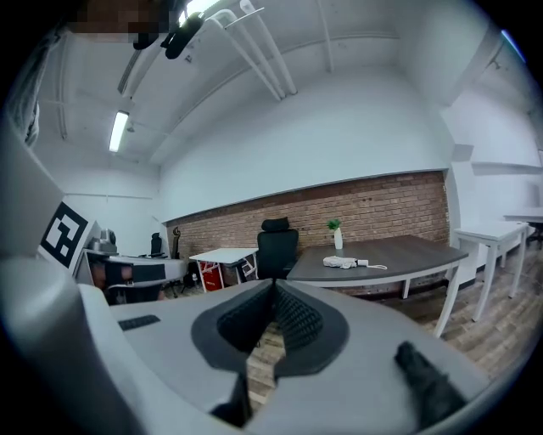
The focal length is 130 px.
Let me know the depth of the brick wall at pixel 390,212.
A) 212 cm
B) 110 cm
B) 110 cm
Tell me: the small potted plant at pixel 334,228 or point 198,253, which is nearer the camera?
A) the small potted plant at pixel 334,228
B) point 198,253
A) the small potted plant at pixel 334,228
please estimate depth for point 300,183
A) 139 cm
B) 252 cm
A) 139 cm
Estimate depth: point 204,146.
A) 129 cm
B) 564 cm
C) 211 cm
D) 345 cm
C) 211 cm
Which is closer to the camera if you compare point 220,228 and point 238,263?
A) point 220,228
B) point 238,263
B) point 238,263
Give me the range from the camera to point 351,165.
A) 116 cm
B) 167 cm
A) 116 cm
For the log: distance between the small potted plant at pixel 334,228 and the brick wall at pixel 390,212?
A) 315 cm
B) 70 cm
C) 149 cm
B) 70 cm
